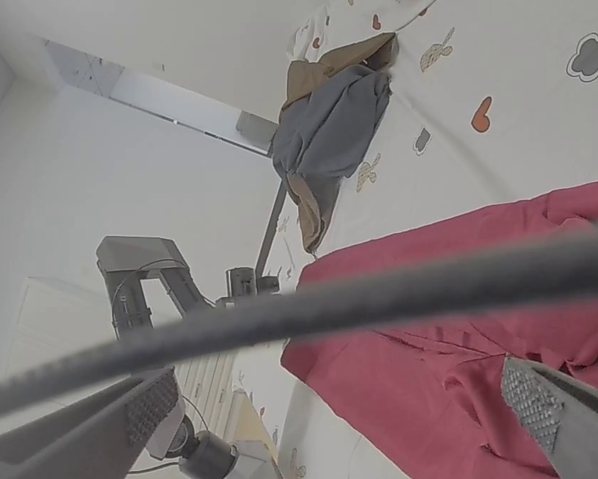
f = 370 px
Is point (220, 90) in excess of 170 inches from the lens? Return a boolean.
false
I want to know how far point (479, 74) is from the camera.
Close to 0.384 meters.
